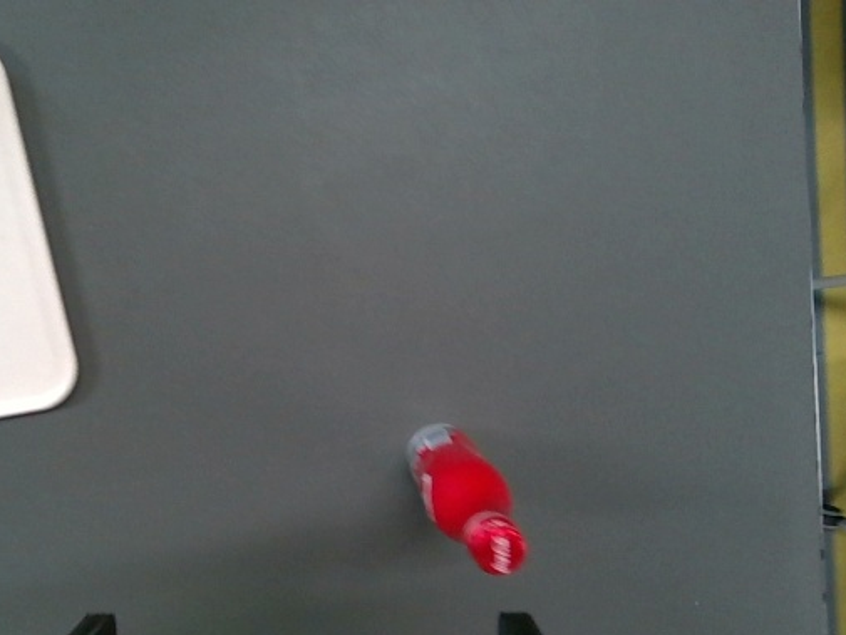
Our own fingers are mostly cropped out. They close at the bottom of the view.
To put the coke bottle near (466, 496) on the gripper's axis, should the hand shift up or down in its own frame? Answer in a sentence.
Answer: For pointing at the coke bottle near (466, 496), the required vertical shift in the gripper's frame is down.
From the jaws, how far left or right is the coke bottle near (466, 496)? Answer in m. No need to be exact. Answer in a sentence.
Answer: The side-to-side move that centers the gripper on the coke bottle near (466, 496) is 0.08 m right.
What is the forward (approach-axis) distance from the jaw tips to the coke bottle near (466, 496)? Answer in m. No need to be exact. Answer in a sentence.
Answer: Projected onto the approach axis, the distance from the fingertips to the coke bottle near (466, 496) comes to 0.22 m.
